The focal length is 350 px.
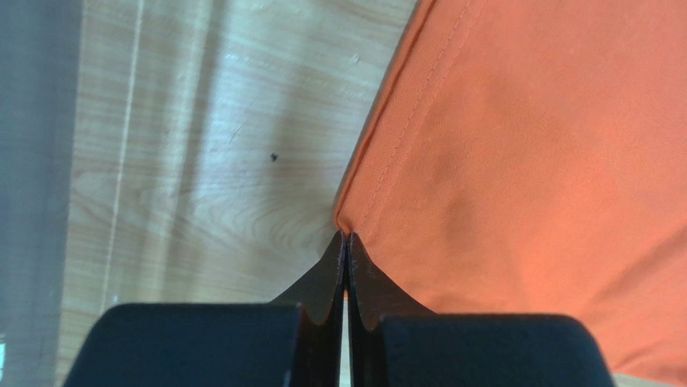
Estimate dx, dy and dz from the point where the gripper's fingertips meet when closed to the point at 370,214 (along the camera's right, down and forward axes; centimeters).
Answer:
(1.0, -1.1, 0.3)

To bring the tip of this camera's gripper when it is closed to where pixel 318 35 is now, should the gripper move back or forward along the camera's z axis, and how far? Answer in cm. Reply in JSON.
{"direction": "back", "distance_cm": 2.4}

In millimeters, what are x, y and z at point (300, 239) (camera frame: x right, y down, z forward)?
(-21, 18, 152)

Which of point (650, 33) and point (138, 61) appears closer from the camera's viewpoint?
point (138, 61)

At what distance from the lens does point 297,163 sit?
140 mm

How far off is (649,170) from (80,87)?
246mm

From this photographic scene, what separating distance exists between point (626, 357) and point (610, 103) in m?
0.168

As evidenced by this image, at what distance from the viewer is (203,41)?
119 millimetres

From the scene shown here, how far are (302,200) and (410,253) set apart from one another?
0.058 metres

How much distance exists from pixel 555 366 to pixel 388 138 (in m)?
0.119

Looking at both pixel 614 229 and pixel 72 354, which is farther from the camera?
pixel 614 229

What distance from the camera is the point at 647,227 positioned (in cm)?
18.3

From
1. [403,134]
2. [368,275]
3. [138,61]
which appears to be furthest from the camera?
[403,134]

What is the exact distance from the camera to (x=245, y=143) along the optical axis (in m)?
0.134

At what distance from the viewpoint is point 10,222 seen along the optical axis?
0.422 ft

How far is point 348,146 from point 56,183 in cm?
10.9

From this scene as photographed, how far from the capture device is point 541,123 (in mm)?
151

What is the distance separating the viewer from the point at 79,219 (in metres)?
0.133

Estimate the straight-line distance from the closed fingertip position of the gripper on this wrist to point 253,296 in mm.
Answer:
51

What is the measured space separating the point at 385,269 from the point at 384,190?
40mm

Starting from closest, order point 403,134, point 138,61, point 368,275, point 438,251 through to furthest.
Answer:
point 368,275
point 138,61
point 403,134
point 438,251

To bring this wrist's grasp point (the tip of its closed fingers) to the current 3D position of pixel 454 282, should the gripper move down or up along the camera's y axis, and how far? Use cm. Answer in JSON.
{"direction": "down", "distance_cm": 2.4}

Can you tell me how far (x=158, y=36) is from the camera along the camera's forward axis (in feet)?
0.382

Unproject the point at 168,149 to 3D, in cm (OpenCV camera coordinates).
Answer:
(-6.7, -1.8, 13.0)

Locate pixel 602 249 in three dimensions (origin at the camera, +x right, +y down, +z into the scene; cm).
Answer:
(13.5, 2.8, 18.3)

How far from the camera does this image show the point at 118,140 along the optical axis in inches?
4.93
